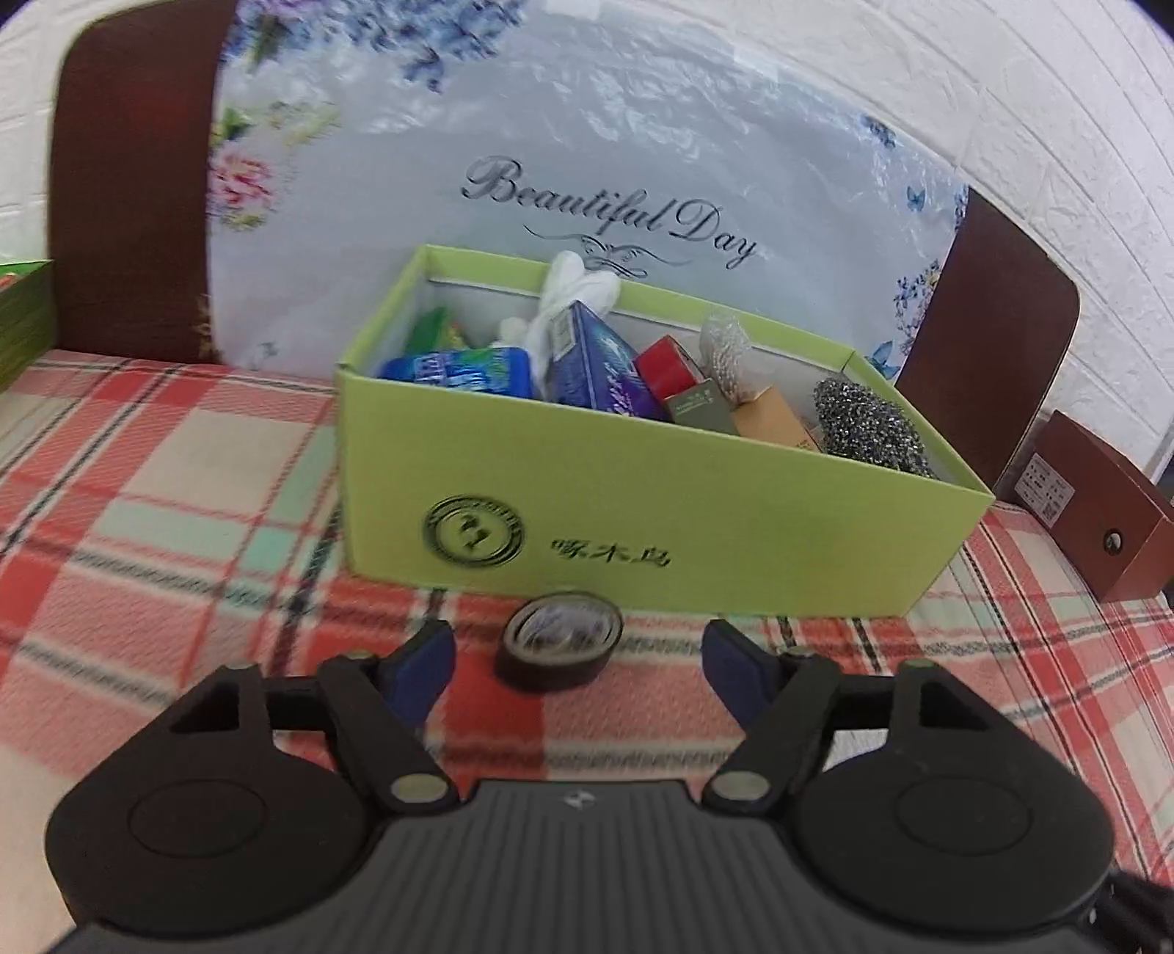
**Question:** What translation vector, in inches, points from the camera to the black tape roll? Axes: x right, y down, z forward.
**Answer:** (-0.2, 1.9, 7.0)

